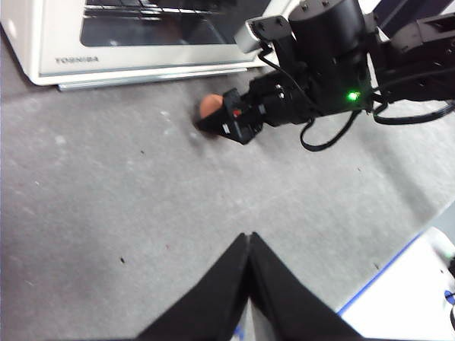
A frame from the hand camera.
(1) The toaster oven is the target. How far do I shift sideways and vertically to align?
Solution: 6.2 inches left; 2.7 inches up
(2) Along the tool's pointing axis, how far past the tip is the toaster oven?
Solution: ~9.3 inches
